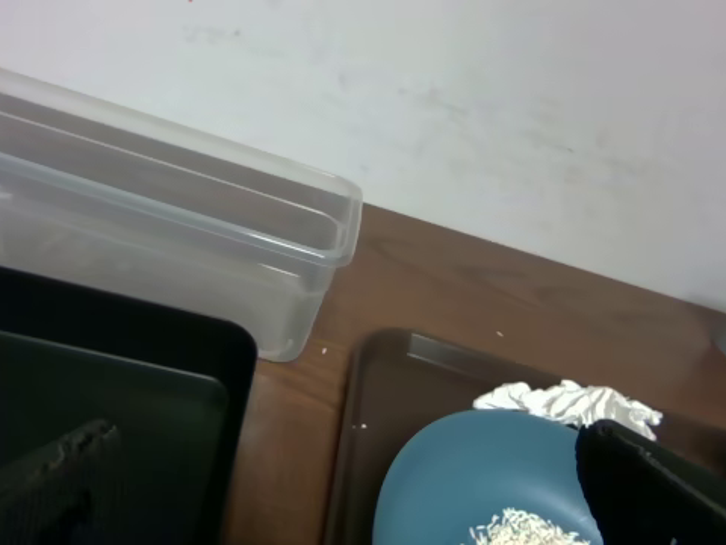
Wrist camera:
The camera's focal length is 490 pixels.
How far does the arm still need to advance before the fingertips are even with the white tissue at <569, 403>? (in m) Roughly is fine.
0.21 metres
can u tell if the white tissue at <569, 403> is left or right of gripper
right
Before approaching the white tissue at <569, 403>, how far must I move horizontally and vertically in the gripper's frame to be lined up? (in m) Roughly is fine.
0.16 metres right, then 0.17 metres down
